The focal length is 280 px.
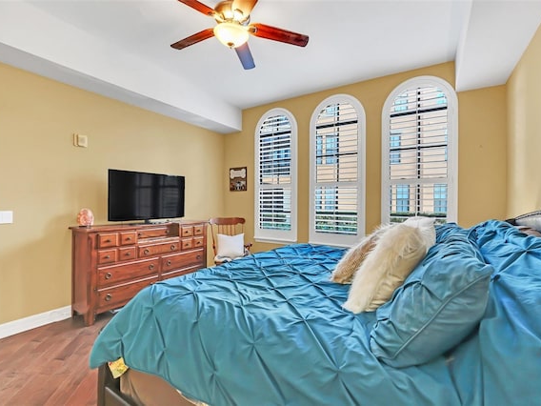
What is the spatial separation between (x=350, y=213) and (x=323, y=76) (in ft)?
6.06

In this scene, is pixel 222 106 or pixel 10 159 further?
pixel 222 106

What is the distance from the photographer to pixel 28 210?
2.82 metres

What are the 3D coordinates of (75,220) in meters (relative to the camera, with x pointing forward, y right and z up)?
(3.20, -2.20, -0.20)

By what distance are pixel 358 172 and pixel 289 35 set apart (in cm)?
212

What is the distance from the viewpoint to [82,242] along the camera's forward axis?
9.67 ft

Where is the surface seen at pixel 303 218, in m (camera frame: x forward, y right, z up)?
(4.25, 0.51, -0.24)

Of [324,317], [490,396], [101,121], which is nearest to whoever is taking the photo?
[490,396]

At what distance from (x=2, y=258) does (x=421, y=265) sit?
349 cm

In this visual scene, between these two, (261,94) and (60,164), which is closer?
(60,164)

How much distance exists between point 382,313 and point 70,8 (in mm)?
3291

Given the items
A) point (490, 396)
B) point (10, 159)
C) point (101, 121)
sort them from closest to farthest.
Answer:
point (490, 396)
point (10, 159)
point (101, 121)

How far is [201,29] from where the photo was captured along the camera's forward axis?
2685mm

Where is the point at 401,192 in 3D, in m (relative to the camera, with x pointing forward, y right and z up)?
(3.49, 1.67, 0.14)

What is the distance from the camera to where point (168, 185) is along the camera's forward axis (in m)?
3.90

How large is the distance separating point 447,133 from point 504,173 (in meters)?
0.73

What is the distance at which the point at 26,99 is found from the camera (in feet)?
9.17

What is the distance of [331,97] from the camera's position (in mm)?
3945

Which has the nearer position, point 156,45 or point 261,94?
point 156,45

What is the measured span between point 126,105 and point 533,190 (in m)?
4.41

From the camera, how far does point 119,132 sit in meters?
3.58

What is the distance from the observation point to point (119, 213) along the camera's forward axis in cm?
334

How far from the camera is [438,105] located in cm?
326
